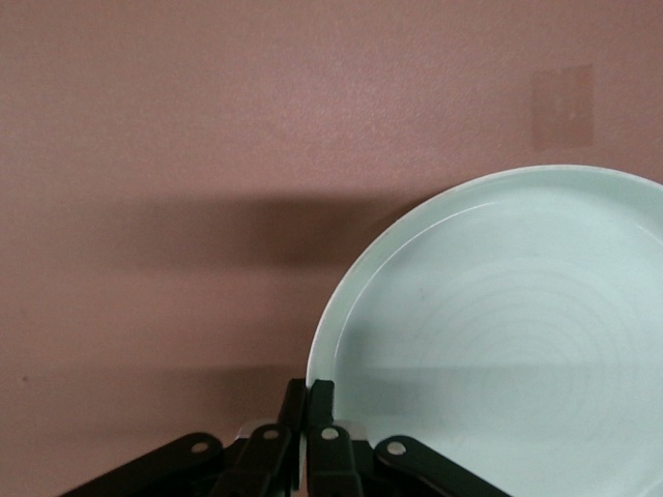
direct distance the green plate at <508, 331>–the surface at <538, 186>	6 cm.
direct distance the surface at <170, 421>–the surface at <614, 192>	20 cm.
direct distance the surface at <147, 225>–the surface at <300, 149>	7 cm.
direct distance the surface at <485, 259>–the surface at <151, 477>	13 cm.
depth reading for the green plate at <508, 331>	16 cm.
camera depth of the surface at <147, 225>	16 cm.
